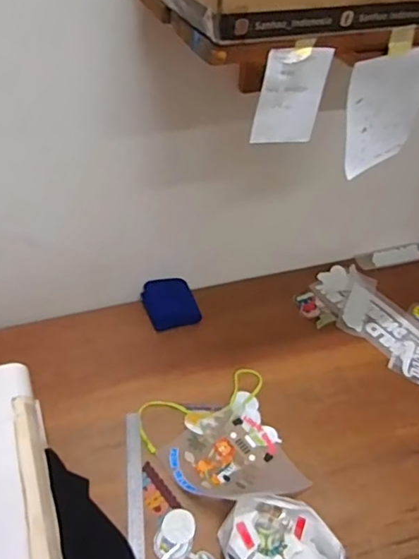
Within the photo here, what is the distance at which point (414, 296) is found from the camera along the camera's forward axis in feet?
4.256

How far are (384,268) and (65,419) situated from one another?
2.823 feet

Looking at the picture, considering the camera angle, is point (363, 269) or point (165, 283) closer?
point (165, 283)

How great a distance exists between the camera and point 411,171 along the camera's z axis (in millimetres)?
1303

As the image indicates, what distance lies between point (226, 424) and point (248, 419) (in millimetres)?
43

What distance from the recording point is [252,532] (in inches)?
32.17

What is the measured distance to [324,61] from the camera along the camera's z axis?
0.601m

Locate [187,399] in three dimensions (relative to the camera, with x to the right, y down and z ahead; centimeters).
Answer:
(-4.3, 23.6, 101.1)

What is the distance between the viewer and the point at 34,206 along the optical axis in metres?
1.014

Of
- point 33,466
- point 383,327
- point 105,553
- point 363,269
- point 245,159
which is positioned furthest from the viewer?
point 363,269

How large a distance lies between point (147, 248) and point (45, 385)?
1.210 ft

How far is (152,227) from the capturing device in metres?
1.129

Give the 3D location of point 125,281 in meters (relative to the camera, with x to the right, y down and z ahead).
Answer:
(-0.192, 0.006, 1.171)

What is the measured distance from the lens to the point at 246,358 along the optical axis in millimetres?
1096

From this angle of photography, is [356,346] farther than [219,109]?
Yes

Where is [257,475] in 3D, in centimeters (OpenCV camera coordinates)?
(8.4, 34.2, 90.5)

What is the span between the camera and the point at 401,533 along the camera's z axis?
2.818 feet

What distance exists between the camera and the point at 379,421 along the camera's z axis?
1.012 metres

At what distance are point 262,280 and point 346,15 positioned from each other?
2.431 ft

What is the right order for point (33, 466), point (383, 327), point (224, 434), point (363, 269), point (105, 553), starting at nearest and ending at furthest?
point (33, 466) < point (105, 553) < point (224, 434) < point (383, 327) < point (363, 269)

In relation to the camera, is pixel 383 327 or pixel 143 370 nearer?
pixel 143 370

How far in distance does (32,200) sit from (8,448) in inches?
19.71

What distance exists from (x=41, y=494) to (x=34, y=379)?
0.338 metres
